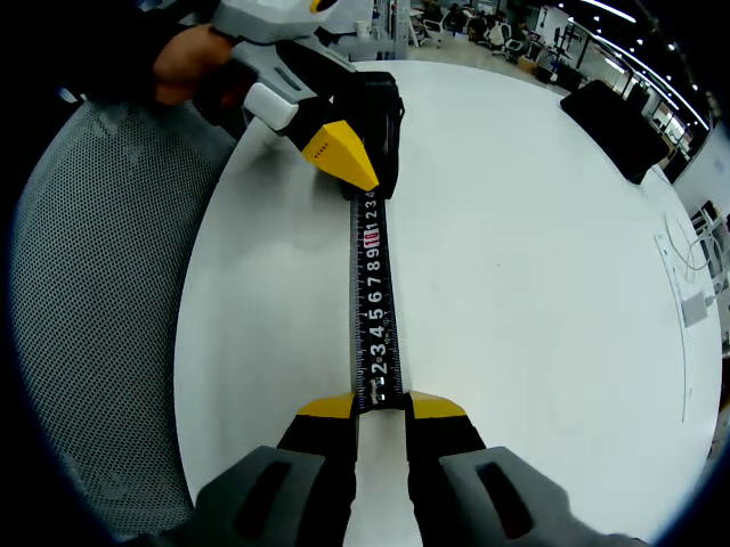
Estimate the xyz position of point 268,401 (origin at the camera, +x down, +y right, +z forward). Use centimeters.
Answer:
(7.4, -6.4, 12.4)

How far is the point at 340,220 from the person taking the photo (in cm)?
17.3

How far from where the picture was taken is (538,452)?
0.102 metres

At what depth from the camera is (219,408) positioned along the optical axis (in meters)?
0.121

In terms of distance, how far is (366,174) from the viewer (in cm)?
13.5

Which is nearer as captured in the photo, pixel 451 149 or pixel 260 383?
pixel 260 383

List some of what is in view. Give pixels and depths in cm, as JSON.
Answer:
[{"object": "blade", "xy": [375, 286], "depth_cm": 13.8}]

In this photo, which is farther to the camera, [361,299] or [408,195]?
[408,195]

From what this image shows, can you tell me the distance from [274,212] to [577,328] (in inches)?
10.11

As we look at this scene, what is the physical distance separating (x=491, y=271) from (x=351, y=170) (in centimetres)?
11.3

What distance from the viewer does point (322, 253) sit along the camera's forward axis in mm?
162

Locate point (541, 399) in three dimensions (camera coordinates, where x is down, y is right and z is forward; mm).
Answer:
(79, 110, 117)

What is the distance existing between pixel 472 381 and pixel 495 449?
77 mm

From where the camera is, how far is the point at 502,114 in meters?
0.246

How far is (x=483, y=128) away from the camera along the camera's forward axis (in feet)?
0.740

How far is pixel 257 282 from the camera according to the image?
6.13 inches

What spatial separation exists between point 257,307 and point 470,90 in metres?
0.415

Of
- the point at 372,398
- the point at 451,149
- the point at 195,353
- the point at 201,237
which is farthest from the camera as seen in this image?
the point at 451,149
